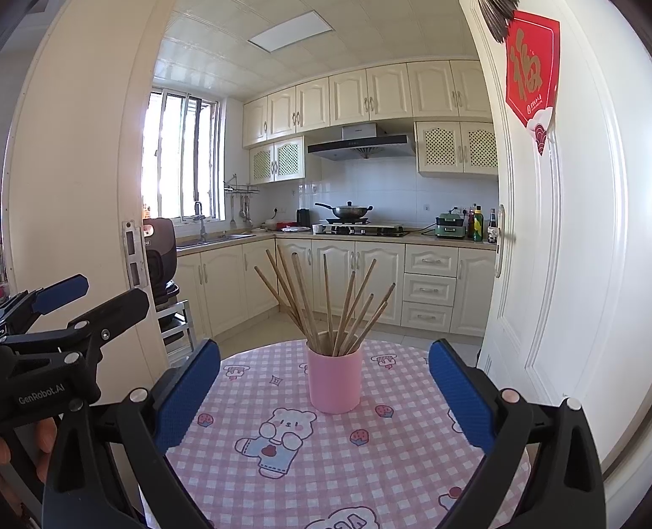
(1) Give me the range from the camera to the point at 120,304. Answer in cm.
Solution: Roughly 10.1 centimetres
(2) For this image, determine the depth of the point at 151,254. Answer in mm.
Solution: Roughly 782 millimetres
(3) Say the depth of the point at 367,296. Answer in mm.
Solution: Roughly 2084 millimetres
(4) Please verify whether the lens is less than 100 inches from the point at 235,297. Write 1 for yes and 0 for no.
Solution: 1
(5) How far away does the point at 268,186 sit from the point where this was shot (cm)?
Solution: Roughly 296.8 centimetres
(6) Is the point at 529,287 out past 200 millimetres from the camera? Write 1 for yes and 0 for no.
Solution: 1
